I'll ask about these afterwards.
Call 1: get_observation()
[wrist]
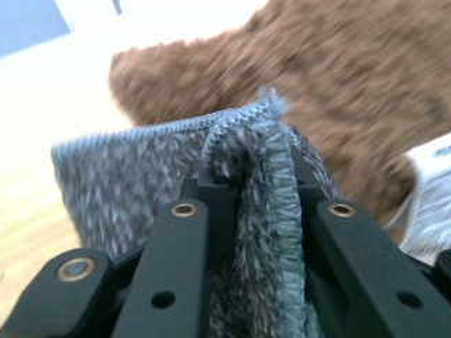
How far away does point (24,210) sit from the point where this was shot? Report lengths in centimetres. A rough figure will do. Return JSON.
{"estimate_cm": 22}
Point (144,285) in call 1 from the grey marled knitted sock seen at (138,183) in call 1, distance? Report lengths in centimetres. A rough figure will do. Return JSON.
{"estimate_cm": 7}
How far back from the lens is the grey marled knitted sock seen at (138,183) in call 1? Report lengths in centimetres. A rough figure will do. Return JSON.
{"estimate_cm": 12}
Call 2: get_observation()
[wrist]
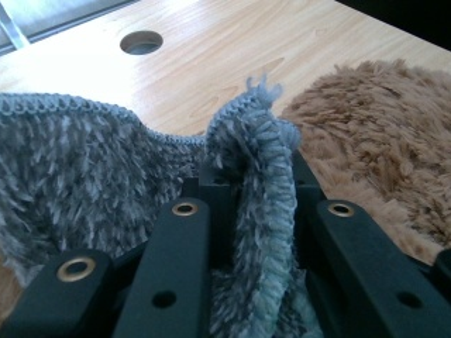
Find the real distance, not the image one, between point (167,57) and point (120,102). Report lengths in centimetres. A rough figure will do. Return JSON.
{"estimate_cm": 8}
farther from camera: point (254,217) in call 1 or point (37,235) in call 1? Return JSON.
{"estimate": "point (37,235) in call 1"}
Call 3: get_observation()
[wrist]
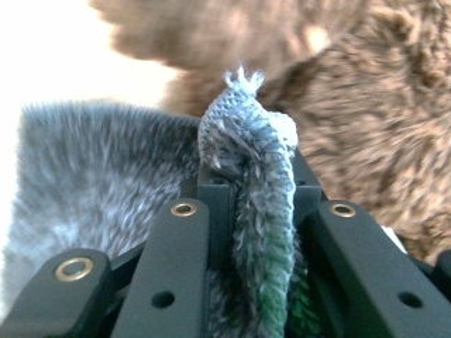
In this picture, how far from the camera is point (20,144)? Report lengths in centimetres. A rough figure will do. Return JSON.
{"estimate_cm": 12}
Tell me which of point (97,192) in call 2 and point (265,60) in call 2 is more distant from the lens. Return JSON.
{"estimate": "point (265,60) in call 2"}
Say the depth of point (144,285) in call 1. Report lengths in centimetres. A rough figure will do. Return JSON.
{"estimate_cm": 5}
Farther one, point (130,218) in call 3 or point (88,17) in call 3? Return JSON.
{"estimate": "point (88,17) in call 3"}
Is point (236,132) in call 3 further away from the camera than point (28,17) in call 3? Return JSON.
{"estimate": false}
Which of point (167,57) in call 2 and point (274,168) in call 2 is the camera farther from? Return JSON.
{"estimate": "point (167,57) in call 2"}
